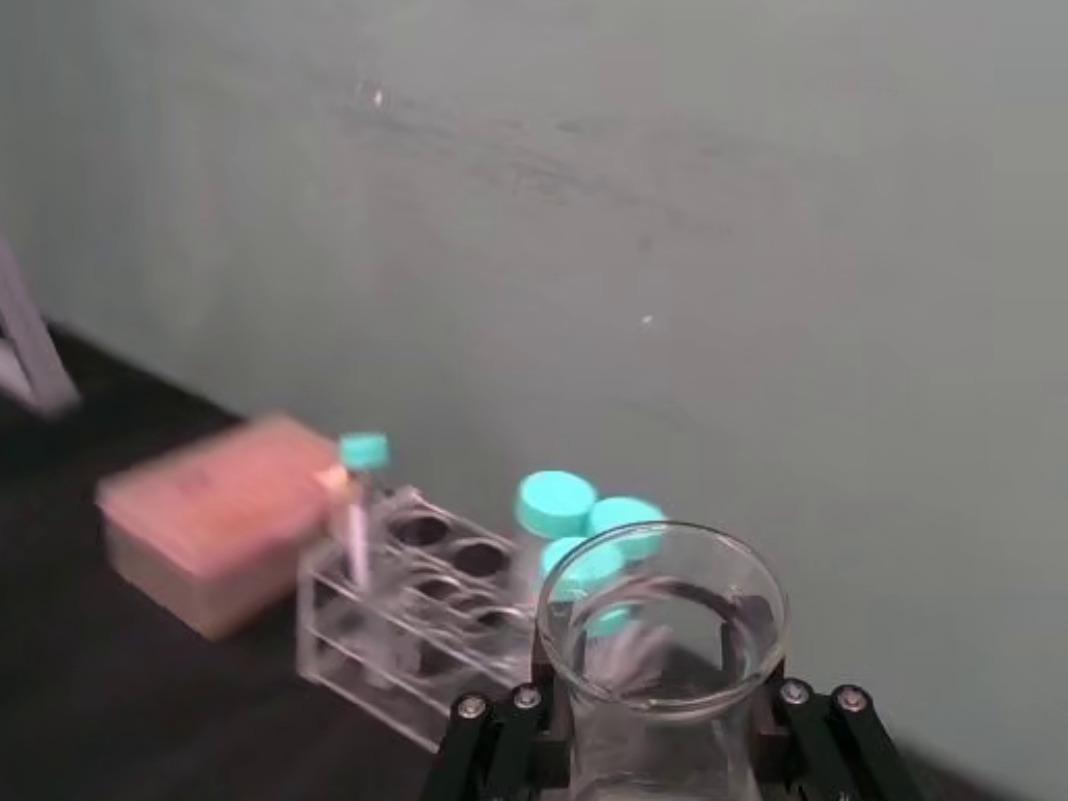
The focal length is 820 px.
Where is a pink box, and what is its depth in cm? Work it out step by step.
Location: (210, 523)
Edge pixels: (197, 442), (264, 606)
Span in pixels = sqrt((264 - 197)^2 + (606 - 442)^2) = 177 px
Actual span: about 9.6 cm
Distance = focal length * actual span / span in pixels = 820 * 9.6 / 177 = 44.5 cm
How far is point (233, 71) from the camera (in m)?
0.92
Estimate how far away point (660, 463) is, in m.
0.77
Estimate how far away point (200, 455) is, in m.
0.44
